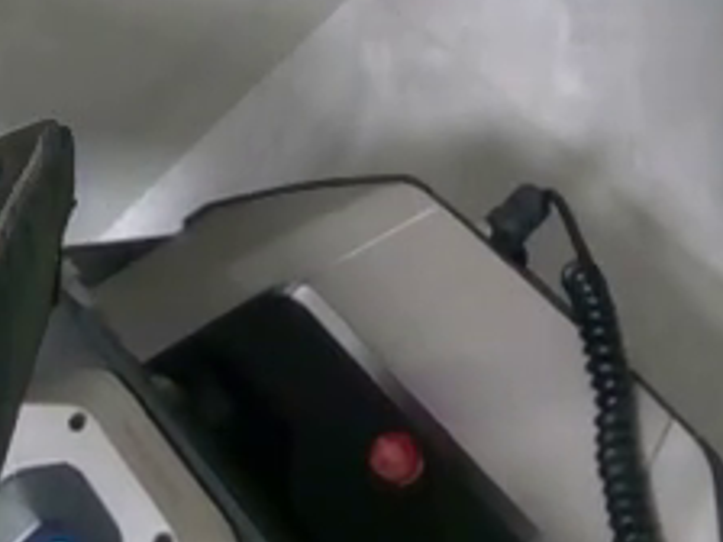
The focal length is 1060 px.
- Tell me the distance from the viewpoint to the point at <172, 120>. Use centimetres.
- Depth: 93.9 centimetres.
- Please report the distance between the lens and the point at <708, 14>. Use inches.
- Estimated at 32.9 inches.
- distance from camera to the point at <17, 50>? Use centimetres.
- Estimated at 79.3 centimetres.
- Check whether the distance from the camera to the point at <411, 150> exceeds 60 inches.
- No.
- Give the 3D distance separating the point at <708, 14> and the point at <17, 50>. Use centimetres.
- 54.6 centimetres or so.
